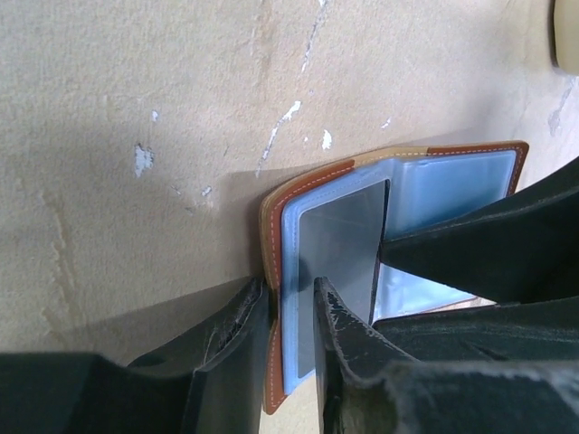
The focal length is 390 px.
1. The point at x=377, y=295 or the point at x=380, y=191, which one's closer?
point at x=380, y=191
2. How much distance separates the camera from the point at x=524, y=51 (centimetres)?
23.6
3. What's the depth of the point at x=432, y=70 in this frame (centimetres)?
18.0
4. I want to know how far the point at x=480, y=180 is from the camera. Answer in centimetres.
19.5
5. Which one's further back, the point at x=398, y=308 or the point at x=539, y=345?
point at x=398, y=308
